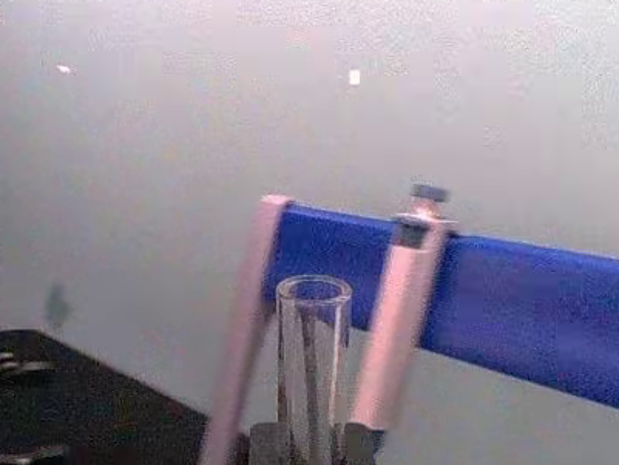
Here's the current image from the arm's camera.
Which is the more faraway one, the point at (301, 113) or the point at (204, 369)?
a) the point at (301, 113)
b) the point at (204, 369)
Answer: b
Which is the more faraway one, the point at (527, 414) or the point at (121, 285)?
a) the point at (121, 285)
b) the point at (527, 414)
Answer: a
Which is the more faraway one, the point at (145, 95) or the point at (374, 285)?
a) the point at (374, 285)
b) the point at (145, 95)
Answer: b
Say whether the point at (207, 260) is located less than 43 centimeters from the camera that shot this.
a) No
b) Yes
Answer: a
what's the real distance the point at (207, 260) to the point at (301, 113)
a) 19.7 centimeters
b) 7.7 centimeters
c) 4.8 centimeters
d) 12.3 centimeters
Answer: a
